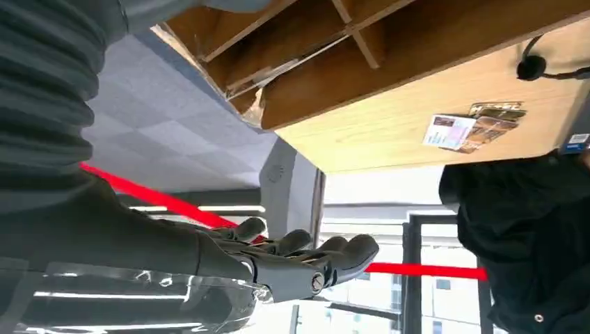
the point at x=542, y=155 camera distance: 47.4cm
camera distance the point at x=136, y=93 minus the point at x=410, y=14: 179.8cm
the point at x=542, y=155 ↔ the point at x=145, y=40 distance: 162.6cm
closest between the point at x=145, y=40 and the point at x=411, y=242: The point at x=145, y=40
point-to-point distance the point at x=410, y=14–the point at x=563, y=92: 30.2cm
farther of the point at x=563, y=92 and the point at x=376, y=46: The point at x=563, y=92
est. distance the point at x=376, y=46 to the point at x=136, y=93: 214.9cm
